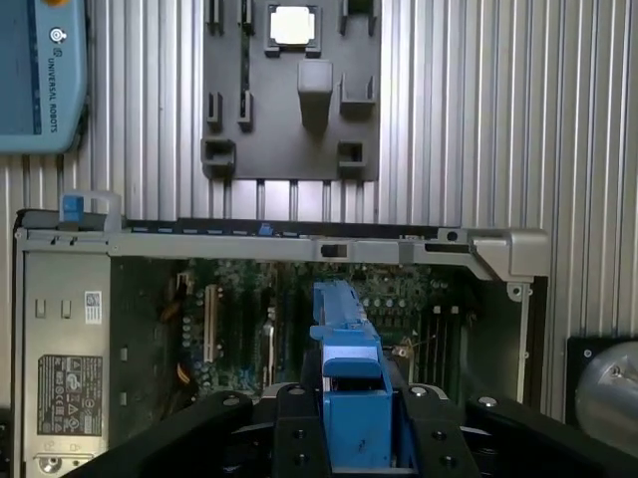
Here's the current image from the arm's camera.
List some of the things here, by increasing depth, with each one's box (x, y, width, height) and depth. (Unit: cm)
1. round silver metal object: [478, 396, 19, 11]; 10.0 cm
2. round silver metal object: [49, 27, 18, 17]; 41.4 cm

